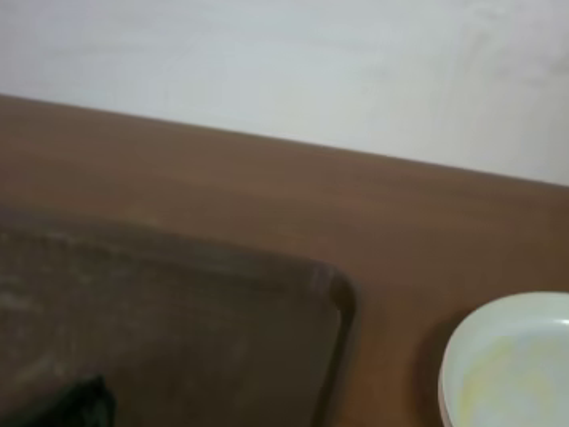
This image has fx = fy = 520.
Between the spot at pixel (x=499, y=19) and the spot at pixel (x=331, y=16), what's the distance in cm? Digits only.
18.1

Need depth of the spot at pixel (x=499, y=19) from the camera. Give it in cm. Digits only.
52.0

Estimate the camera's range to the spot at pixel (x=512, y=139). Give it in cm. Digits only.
57.2

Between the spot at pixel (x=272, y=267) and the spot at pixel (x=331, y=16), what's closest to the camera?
spot at pixel (x=272, y=267)

